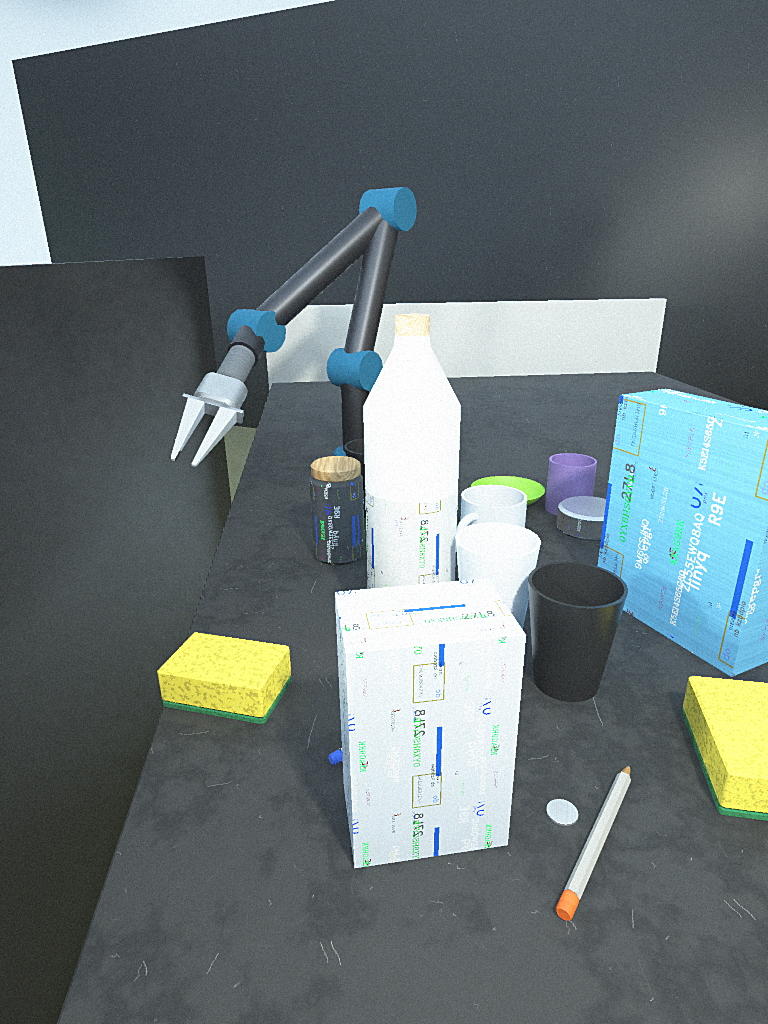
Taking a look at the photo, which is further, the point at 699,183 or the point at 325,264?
the point at 699,183

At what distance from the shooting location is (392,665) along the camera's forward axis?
13.75 inches

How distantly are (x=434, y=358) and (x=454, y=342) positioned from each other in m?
1.413

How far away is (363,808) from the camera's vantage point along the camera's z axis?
0.386 m

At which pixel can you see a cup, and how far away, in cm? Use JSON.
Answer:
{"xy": [573, 629], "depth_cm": 51.2}

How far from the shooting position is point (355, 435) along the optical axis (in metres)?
1.096

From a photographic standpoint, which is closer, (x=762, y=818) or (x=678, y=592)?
(x=762, y=818)

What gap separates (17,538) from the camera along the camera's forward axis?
2.091ft

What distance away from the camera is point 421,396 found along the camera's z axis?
53.8 cm

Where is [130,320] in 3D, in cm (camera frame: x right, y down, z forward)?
(-41.9, -31.7, 105.2)

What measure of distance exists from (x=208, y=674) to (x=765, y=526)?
47.6 cm

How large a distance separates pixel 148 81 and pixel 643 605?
191.71 inches

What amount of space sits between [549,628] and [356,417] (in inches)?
25.30

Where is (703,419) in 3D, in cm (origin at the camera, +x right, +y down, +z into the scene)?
(28.0, -8.1, 55.7)

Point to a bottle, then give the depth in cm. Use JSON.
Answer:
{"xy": [411, 464], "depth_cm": 55.2}

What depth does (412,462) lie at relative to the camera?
1.807 ft

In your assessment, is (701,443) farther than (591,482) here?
No

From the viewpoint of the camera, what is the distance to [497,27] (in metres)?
3.234

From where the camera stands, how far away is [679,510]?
59.7 cm
